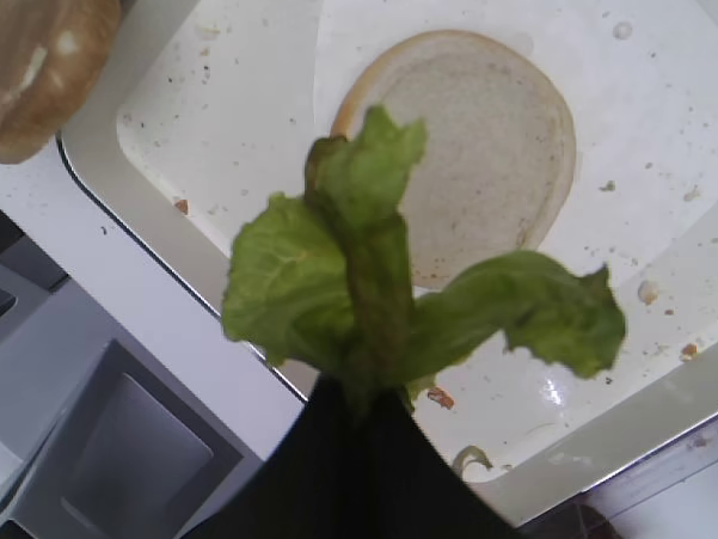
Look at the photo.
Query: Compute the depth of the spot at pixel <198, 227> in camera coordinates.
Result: roughly 25.5 cm
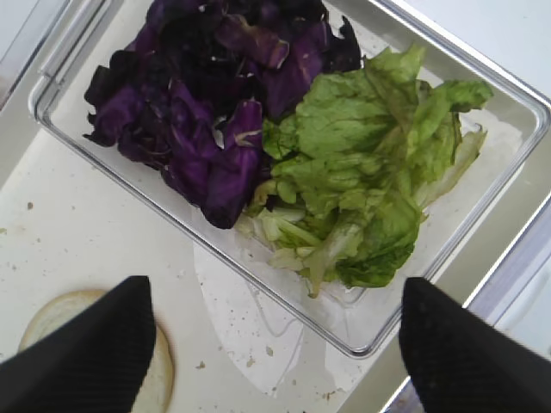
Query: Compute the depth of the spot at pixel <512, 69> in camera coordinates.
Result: roughly 22.3 cm
